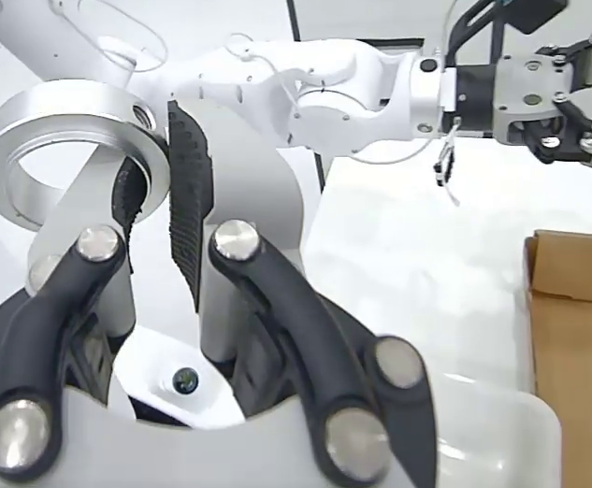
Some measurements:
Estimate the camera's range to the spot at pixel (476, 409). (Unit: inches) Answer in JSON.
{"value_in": 15.6}
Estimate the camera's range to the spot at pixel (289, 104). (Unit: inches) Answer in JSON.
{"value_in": 16.5}
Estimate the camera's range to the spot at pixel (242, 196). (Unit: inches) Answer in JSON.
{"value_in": 3.8}
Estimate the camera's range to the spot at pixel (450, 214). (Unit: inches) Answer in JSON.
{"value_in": 23.4}
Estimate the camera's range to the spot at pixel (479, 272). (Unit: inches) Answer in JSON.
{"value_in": 21.2}
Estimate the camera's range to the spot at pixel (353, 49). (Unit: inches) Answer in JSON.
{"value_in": 15.6}
